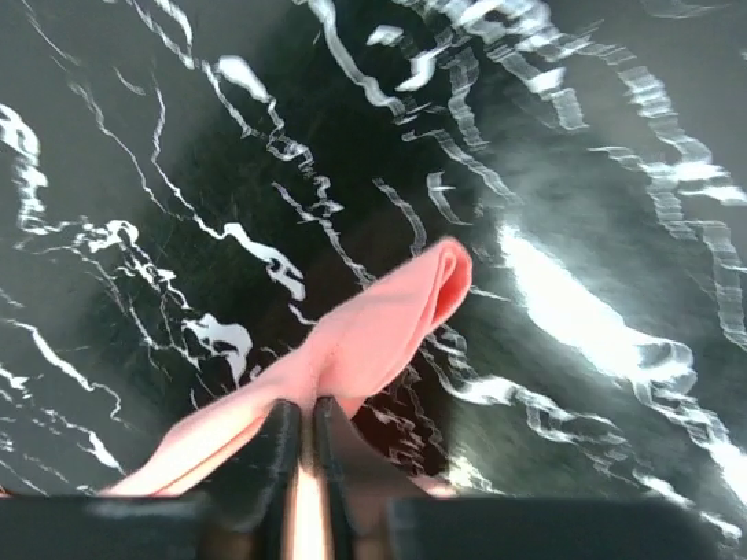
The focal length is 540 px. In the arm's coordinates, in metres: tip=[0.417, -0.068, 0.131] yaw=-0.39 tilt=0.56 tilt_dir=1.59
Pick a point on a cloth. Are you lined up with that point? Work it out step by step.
Cloth: at (367, 339)
Where the gripper would land: (371, 286)
Gap right in the image ≈ 0.010 m
Gap up in the image ≈ 0.005 m, ignoring height (the point only appears below the landing spot because of the viewpoint)
Image right, in the arm's axes = (cos(yaw), sin(yaw)) = (cos(-0.39), sin(-0.39)) = (0.925, -0.380)
Image up, in the arm's axes = (-sin(yaw), cos(yaw)) = (0.380, 0.925)
Move = gap right × image right + gap up × image up = 0.010 × (0.925, -0.380) + 0.005 × (0.380, 0.925) = (0.011, 0.001) m
Target = tip + move = (0.417, -0.068) + (0.011, 0.001) = (0.428, -0.067) m
Length of the move = √(0.011² + 0.001²) = 0.011 m
Lined up (within 0.02 m)? 0.011 < 0.02, so yes
